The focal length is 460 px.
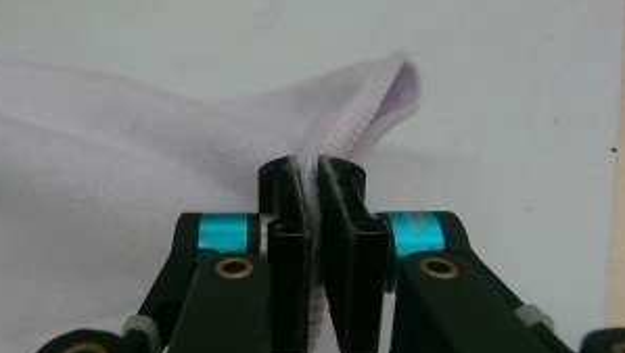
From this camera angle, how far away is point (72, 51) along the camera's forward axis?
0.319 meters

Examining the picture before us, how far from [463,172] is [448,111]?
3.9 cm

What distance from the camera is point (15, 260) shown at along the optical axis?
180 mm

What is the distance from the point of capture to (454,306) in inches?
2.53

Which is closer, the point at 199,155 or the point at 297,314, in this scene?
the point at 297,314

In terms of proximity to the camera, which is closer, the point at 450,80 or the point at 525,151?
the point at 525,151

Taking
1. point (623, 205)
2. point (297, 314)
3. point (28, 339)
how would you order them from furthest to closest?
point (623, 205)
point (28, 339)
point (297, 314)

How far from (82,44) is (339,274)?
1.048 feet

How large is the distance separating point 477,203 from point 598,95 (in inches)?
3.50

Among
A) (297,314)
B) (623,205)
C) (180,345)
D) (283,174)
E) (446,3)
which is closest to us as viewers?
(180,345)

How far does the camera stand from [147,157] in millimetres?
185

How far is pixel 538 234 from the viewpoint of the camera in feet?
0.617

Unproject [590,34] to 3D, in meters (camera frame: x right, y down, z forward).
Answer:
(0.147, -0.076, 0.259)

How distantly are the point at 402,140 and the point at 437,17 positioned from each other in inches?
4.12

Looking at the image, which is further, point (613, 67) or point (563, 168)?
point (613, 67)

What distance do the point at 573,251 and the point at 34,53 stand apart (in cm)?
36.4

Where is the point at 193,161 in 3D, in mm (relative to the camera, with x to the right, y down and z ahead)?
(-50, -6, 185)

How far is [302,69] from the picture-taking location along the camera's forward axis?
0.886 feet

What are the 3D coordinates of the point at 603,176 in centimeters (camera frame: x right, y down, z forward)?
(11.9, 0.0, 20.2)

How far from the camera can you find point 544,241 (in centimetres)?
18.6

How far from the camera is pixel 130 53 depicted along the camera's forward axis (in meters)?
0.307

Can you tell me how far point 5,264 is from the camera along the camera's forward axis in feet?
0.593

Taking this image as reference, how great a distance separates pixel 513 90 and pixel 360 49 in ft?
0.284
